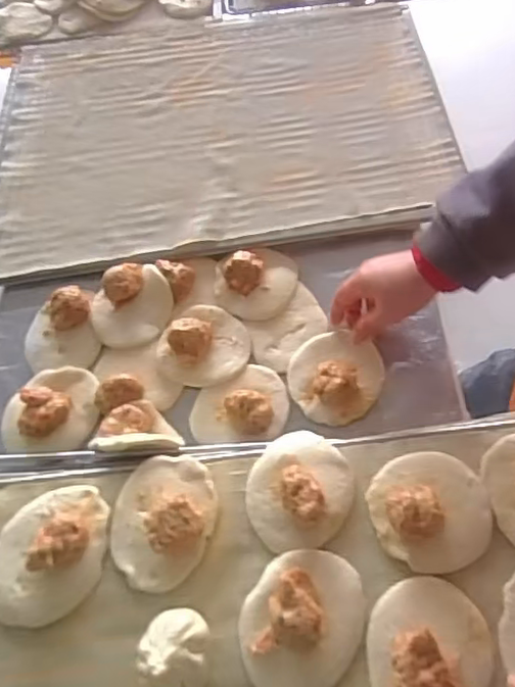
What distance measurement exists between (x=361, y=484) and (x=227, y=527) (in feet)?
0.382

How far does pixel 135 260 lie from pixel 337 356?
0.255 metres

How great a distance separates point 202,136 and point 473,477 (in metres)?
0.514

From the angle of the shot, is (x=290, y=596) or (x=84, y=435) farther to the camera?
(x=84, y=435)

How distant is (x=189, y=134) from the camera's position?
76.0 cm

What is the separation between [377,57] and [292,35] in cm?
13.9

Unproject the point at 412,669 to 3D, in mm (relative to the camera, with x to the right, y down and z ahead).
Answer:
(113, 212, 484)

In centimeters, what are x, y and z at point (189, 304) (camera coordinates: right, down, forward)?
(-7.3, -5.5, 68.1)

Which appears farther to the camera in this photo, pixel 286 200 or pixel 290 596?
pixel 286 200

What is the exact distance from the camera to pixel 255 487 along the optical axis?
0.564 metres

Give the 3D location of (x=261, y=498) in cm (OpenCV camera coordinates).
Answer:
(0.7, 11.6, 55.9)

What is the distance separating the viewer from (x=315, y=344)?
2.108 ft

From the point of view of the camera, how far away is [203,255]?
2.292ft

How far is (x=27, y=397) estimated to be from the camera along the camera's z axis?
2.095 feet

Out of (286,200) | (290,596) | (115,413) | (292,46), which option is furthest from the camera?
(292,46)

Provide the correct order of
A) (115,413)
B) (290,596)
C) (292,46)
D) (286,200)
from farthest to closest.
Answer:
(292,46)
(286,200)
(115,413)
(290,596)

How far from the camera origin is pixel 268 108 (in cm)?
76.1

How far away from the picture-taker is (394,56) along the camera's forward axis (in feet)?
2.481

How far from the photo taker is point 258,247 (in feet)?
2.263

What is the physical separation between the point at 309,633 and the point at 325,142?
0.514 meters

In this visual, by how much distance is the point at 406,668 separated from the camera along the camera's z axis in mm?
483

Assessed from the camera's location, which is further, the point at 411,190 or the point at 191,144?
the point at 191,144

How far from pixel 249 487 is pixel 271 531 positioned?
3.8cm
